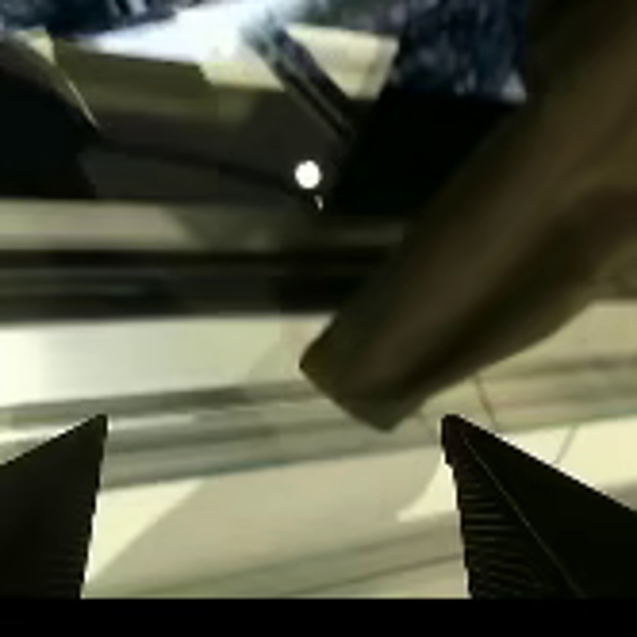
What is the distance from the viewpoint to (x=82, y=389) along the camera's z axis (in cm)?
26.1

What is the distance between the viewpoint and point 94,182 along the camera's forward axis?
224 millimetres

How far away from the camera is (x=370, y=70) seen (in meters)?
0.240

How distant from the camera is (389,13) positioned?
23.2 centimetres

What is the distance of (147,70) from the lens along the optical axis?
212 millimetres

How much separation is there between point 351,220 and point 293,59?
0.058 meters

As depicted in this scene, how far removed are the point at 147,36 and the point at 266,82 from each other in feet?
0.113

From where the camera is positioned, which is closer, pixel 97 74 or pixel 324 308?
pixel 97 74

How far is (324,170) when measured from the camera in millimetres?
254

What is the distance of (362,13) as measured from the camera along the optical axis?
0.749 ft

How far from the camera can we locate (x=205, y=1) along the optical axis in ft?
0.682

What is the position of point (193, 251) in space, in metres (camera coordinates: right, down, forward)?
(-0.034, -0.018, 0.252)

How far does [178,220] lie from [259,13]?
58 millimetres

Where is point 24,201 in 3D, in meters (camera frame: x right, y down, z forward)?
(-0.071, -0.028, 0.219)

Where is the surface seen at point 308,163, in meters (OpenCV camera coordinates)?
(-0.003, -0.042, 0.251)

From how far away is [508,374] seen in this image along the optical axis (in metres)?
0.358

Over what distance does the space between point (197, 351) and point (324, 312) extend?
42mm

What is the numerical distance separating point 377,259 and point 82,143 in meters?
0.104
